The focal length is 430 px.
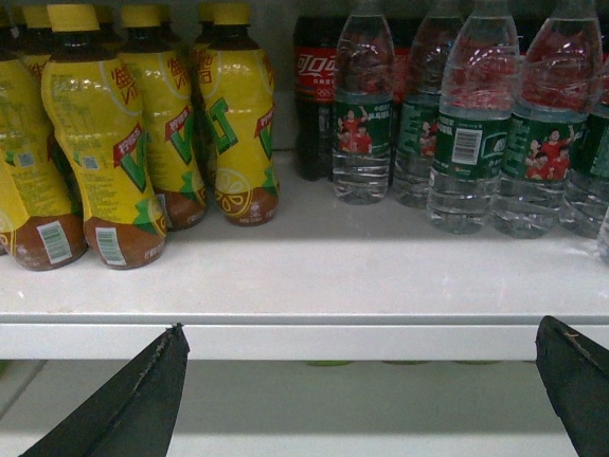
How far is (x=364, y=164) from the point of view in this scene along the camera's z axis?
46.2cm

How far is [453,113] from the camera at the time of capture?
0.374 meters

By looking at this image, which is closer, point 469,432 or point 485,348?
point 485,348

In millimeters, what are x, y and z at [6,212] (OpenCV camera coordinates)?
(-238, -13, 348)

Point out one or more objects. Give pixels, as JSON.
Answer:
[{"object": "water bottles", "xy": [470, 144]}]

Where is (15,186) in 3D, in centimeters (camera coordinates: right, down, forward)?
(-22.4, -3.2, 33.9)

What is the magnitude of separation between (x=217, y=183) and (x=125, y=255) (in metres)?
0.115

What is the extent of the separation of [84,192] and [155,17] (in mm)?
160

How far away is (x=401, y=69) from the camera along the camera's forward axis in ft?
1.429

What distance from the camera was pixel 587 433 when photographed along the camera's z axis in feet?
0.267

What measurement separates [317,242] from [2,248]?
0.949ft

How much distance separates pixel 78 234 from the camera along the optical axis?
38.3 centimetres

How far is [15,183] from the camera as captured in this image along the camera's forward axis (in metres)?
0.337

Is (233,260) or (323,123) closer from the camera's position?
(233,260)

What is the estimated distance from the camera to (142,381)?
7.8 centimetres

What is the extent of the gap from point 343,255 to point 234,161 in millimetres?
135

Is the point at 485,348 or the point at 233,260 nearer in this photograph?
the point at 485,348

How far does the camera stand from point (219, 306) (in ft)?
1.083
